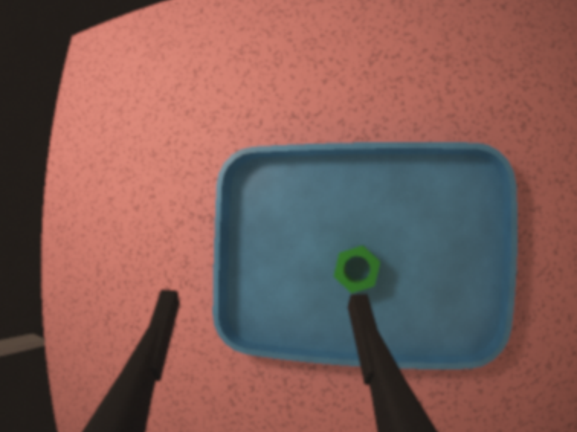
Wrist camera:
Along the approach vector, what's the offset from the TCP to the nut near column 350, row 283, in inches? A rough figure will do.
roughly 6 in
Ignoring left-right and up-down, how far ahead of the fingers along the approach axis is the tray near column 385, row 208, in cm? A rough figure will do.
roughly 19 cm
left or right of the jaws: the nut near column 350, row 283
right
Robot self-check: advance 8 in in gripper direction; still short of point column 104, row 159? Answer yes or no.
yes
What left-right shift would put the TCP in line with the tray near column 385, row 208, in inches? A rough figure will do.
right 4 in
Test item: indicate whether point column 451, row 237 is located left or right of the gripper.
right
